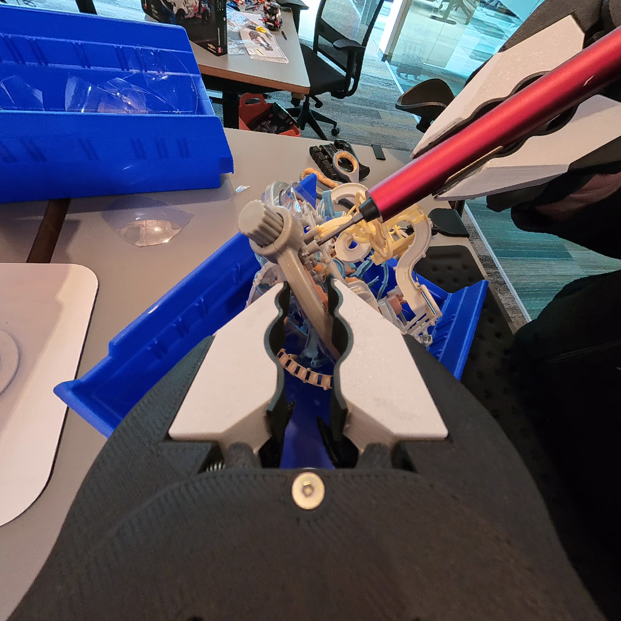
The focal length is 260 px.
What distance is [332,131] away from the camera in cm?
224.1

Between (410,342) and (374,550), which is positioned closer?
(374,550)

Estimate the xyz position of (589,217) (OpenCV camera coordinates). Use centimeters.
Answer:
(26.4, -8.8, 24.7)

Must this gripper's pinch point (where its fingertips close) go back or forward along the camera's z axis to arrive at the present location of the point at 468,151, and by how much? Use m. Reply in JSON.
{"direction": "back", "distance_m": 0.021}

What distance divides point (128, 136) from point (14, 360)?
0.792ft

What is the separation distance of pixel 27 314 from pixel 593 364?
0.503m

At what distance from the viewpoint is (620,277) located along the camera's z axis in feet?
0.810

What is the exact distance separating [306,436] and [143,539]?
0.730 ft

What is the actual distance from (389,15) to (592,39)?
4.479m

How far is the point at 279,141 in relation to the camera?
0.461 metres

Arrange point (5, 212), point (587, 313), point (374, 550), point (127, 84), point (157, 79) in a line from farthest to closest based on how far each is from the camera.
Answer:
point (157, 79)
point (127, 84)
point (5, 212)
point (587, 313)
point (374, 550)

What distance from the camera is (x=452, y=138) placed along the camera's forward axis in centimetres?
13.2

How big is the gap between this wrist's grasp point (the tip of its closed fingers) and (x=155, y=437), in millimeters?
107

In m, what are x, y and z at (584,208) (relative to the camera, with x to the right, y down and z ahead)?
(0.245, -0.091, 0.233)

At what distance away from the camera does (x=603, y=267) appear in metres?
2.251

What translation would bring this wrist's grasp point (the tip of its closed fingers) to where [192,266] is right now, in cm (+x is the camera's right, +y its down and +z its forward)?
(-14.2, -3.7, 16.0)

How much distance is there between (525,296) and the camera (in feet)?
6.153

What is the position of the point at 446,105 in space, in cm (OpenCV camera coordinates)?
(23.7, -35.7, 45.3)

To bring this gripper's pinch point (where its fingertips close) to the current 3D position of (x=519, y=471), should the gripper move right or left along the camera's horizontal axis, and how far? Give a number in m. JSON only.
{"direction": "right", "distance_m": 0.044}

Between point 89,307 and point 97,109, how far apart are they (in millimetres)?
261

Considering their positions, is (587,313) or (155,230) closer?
(587,313)

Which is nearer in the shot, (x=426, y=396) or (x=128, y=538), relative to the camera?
(x=128, y=538)

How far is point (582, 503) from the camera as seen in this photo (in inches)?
9.60

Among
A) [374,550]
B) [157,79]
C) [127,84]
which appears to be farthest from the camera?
[157,79]

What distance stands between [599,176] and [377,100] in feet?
11.091

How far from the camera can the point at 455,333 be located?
244 millimetres

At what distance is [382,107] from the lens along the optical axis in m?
2.718
